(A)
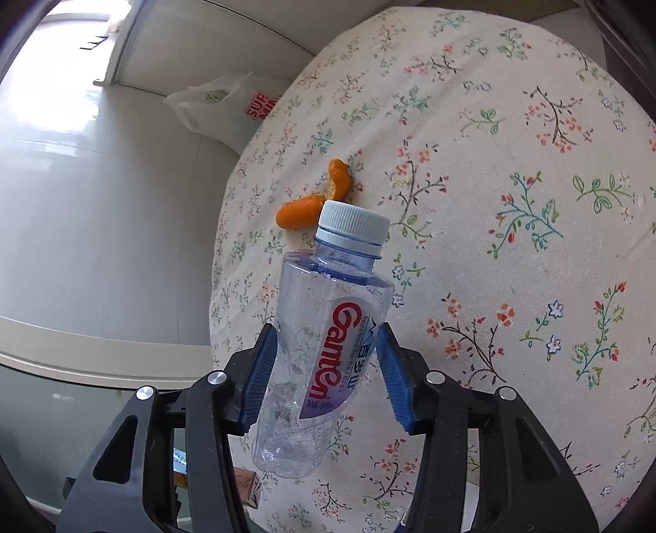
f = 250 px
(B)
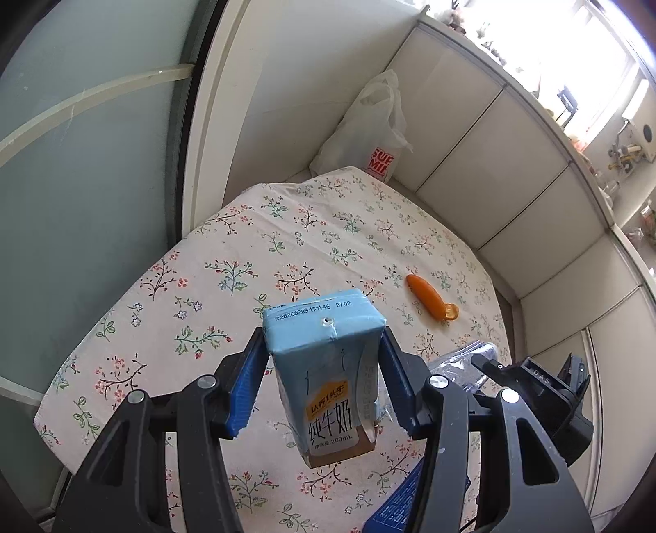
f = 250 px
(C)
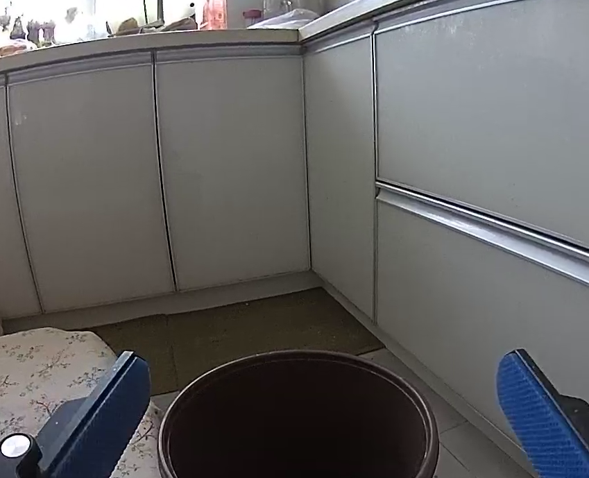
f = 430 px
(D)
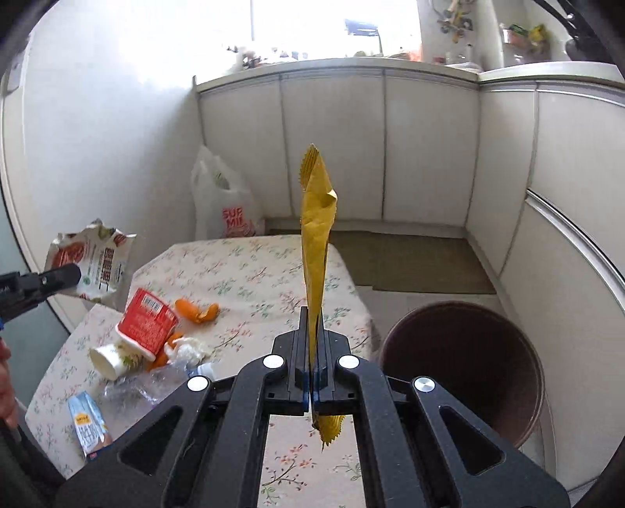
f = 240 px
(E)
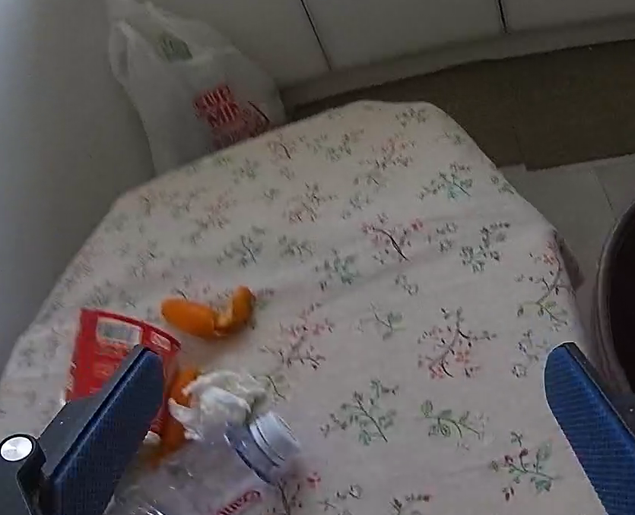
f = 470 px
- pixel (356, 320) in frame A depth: 97mm.
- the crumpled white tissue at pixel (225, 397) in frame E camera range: 320mm.
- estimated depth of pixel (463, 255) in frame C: 615mm.
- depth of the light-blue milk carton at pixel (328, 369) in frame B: 97mm.
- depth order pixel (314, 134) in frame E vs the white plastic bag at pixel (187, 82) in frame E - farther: The white plastic bag at pixel (187, 82) in frame E.
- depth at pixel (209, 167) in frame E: 588mm.
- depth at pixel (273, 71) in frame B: 337mm.
